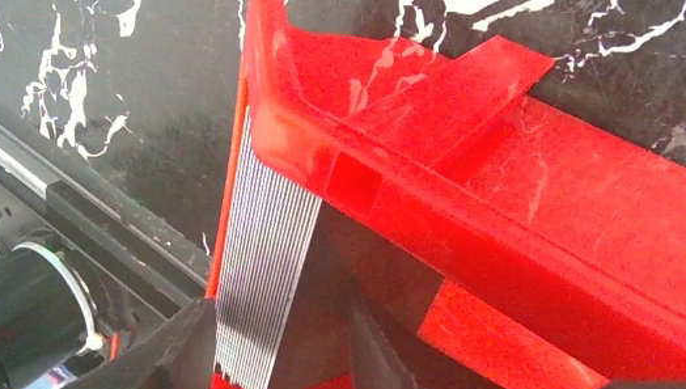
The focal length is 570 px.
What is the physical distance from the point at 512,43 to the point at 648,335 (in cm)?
8.4

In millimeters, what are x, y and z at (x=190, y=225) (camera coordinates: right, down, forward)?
(-62, 13, 226)

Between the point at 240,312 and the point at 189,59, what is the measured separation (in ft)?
0.297

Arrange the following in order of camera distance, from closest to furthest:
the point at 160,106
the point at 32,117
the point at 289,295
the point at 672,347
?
the point at 672,347 < the point at 289,295 < the point at 160,106 < the point at 32,117

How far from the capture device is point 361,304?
0.436 feet

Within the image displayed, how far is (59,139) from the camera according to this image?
251 mm

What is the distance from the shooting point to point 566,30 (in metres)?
0.131

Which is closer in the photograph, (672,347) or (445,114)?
(672,347)

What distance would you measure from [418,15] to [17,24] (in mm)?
181

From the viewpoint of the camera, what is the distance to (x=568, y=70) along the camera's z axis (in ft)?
0.438

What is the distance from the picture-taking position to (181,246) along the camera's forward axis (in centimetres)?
23.5

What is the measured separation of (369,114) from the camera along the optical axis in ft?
0.361

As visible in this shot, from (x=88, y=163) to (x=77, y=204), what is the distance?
0.030 meters

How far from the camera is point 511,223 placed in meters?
0.074

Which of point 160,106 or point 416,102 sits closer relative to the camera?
point 416,102

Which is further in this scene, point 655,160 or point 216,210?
point 216,210

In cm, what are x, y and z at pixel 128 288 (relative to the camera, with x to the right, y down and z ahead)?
(-10.3, 4.5, 26.2)

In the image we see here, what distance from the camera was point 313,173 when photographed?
82 millimetres

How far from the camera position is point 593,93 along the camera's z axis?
13.3cm

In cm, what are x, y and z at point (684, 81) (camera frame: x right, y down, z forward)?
(6.9, -2.3, 12.4)

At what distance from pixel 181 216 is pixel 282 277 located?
0.104m

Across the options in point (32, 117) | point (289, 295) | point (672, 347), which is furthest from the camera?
point (32, 117)

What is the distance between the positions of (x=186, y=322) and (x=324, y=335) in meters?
0.046
